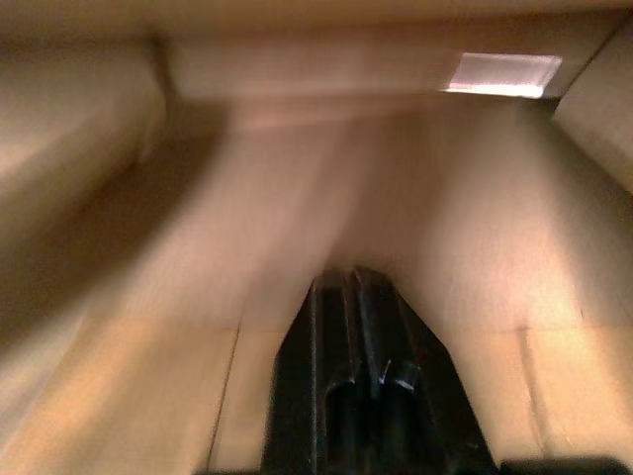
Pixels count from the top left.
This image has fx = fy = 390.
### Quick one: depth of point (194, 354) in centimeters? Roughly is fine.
10 cm.

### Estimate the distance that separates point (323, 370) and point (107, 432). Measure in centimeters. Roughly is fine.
Estimated: 6 cm.

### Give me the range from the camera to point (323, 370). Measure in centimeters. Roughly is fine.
Around 6 cm.

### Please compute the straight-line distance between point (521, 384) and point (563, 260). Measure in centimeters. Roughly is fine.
Approximately 4 cm.

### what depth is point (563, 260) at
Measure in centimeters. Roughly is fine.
Somewhere near 11 cm.

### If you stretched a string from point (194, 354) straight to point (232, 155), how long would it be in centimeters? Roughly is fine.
Best guess: 6 cm.

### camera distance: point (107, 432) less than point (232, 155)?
yes

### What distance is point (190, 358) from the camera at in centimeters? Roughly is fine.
Approximately 10 cm.

